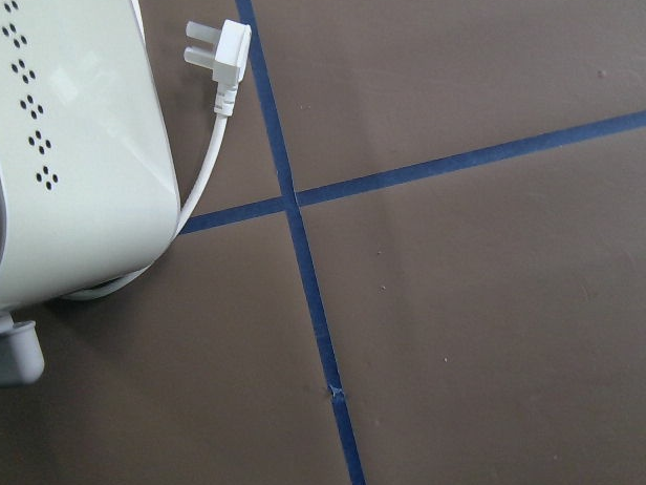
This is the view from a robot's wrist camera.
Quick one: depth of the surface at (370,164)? Close to 31.6 centimeters.
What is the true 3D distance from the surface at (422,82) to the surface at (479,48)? roughly 4.0 centimeters
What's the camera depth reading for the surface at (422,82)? That's 30.9 centimeters.
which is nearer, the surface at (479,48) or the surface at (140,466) The closer one is the surface at (479,48).
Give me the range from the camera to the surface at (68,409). The depth is 35.1 centimeters.
